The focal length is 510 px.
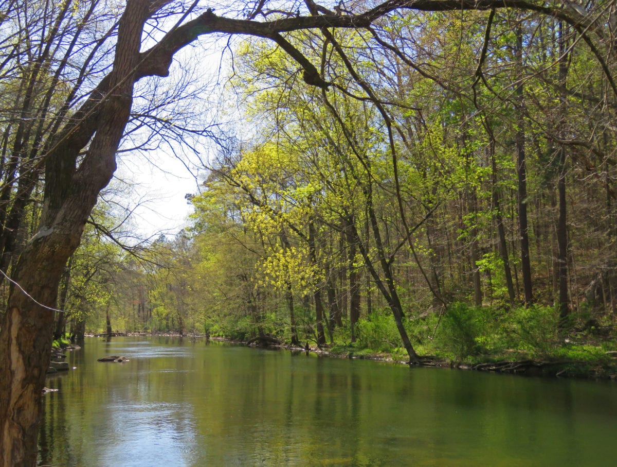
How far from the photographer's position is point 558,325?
14086 mm

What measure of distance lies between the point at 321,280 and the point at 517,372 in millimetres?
8347

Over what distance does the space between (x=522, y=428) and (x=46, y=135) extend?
32.9 ft

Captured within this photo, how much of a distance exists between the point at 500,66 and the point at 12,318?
3615 millimetres

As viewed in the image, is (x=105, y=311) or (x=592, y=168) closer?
(x=592, y=168)

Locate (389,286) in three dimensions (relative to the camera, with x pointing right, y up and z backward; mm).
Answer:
(2995, -1946, -18719)

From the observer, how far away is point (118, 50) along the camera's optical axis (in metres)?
3.45

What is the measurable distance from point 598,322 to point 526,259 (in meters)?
2.94

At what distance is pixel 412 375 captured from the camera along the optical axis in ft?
48.4

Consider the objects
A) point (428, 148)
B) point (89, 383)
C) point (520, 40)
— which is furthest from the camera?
point (89, 383)

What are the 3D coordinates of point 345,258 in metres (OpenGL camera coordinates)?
(1.42, -0.96, -19.73)

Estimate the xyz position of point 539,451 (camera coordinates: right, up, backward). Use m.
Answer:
(3.32, -3.14, -7.32)

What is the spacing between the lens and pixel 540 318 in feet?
45.7

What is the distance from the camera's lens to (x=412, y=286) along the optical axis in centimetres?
2233

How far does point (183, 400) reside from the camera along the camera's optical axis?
1177 cm

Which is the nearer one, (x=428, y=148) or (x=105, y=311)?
(x=428, y=148)

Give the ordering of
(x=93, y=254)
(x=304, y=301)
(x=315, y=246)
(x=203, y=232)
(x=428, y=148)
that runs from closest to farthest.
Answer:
1. (x=428, y=148)
2. (x=93, y=254)
3. (x=315, y=246)
4. (x=304, y=301)
5. (x=203, y=232)

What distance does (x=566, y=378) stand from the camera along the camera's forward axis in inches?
523

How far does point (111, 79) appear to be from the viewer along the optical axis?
11.5 ft

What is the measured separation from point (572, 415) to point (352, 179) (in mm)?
8824

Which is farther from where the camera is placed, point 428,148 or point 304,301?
point 304,301

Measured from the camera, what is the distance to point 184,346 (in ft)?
101

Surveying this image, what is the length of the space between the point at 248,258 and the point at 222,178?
23.5 meters
